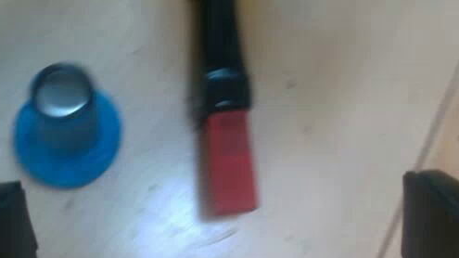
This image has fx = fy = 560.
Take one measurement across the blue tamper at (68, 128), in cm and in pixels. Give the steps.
Actual span ≈ 4.9 cm
Endpoints: (22, 106), (117, 151)
Span in the image = √((117 - 22)² + (151 - 106)²) = 105 px
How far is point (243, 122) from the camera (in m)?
0.27
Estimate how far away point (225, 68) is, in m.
0.27
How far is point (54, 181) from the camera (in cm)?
26.1
